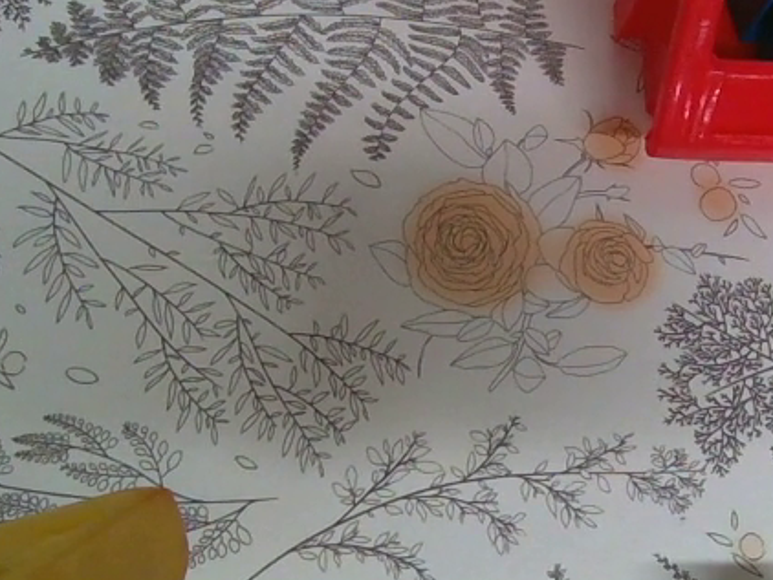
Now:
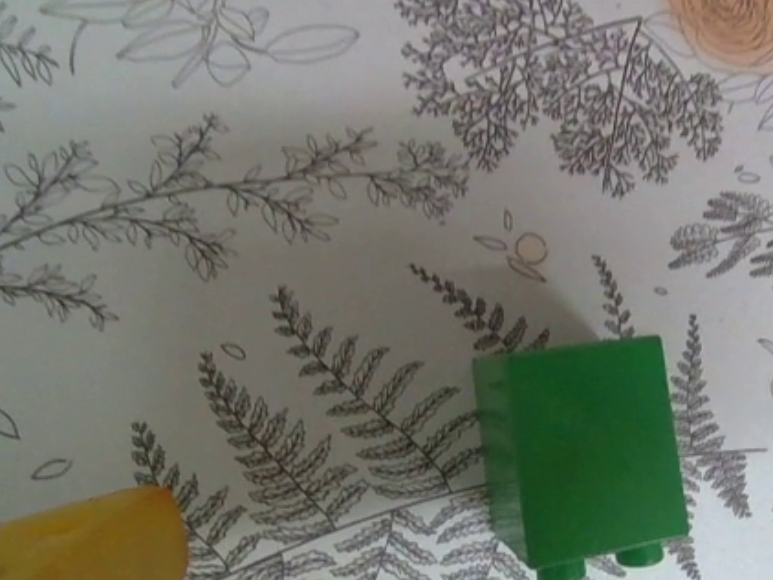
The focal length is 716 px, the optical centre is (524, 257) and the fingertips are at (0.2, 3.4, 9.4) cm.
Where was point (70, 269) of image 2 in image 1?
[404, 536]
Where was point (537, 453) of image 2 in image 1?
out of view
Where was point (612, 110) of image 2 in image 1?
out of view
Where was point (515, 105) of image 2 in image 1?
[744, 419]
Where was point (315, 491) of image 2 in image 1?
out of view
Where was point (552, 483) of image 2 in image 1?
out of view
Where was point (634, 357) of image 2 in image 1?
out of view
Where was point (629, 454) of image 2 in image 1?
out of view
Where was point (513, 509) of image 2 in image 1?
out of view
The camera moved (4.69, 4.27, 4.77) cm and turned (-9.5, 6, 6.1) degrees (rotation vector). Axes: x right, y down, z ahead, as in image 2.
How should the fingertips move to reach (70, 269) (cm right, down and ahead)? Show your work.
Match in image 1: (404, 536)
Lens distortion: small
With the camera's turn undone = (404, 536) rotated by (9.5, -6, -6.1) degrees = (357, 425)
Shift in x = 357 − 70 = 287 px
Pixels from centre = 357 − 524 = -167 px
Depth = (focal length × move right − pixels from centre × move ahead) / shift = (716 × 4.69 − (-167) × 4.77) / 287 = (3358.04 − (-796.59)) / 287 = 4154.63 / 287 = 14.5 cm
Right of the camera = (x − centre x) × depth / focal length = (70 − 524) × 14.5 / 716 = -9.2 cm
Down from the camera = (y − centre y) × depth / focal length = (269 − 257) × 14.5 / 716 = 0.2 cm
From the fingertips = (right, down, depth) − fingertips = (-9.2, 0.2, 14.5) − (0.2, 3.4, 9.4) = (-9.4, -3.2, 5.1) cm
Between the fingers? no
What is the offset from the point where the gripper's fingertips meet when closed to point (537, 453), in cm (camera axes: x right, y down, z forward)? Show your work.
Match in image 1: out of view, so can't triangulate
Depth ≈ 12.8 cm
Right of the camera = (x − centre x) × depth / focal length = (537 − 524) × 12.8 / 716 = 0.2 cm
Down from the camera = (y − centre y) × depth / focal length = (453 − 257) × 12.8 / 716 = 3.5 cm
From the fingertips = (right, down, depth) − fingertips = (0.2, 3.5, 12.8) − (0.2, 3.4, 9.4) = (0.0, 0.1, 3.4) cm
Between the fingers? no
